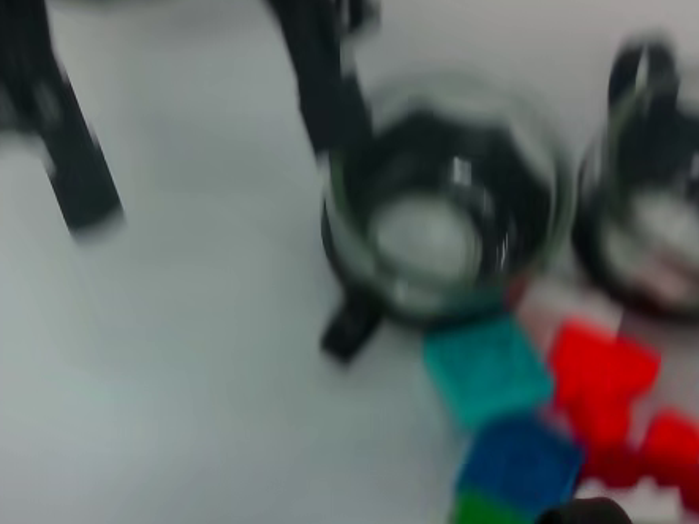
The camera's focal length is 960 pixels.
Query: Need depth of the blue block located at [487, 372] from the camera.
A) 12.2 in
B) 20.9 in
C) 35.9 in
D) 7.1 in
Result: A
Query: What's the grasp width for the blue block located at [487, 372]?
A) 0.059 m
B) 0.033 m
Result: B
